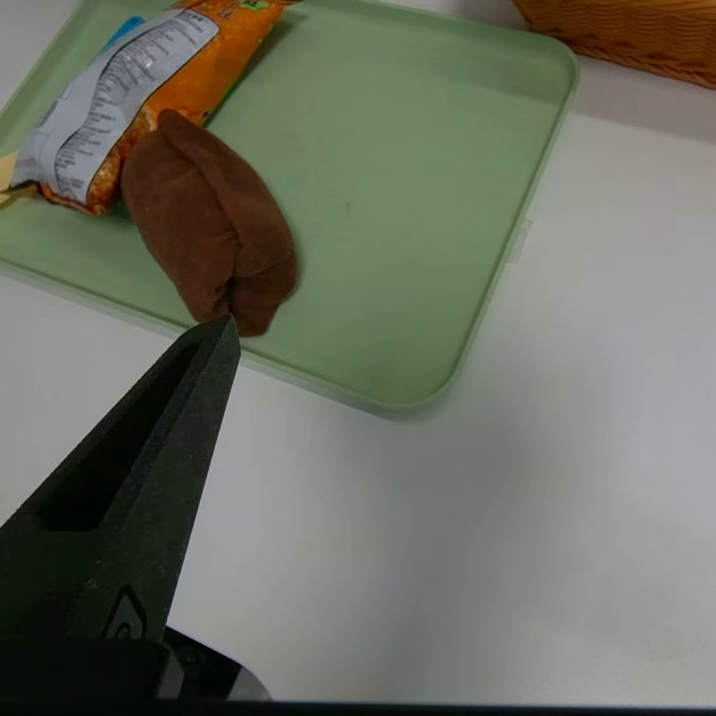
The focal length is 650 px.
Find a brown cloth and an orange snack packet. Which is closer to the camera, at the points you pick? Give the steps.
Brown cloth: pixel (203, 207), depth ≈ 33.1 cm
Orange snack packet: pixel (176, 61), depth ≈ 39.5 cm
Depths: 33.1 < 39.5
Answer: brown cloth
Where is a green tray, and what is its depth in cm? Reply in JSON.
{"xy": [393, 110], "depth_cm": 42.1}
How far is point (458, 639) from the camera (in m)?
0.309
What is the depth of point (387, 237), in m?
0.388
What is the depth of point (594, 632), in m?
0.302
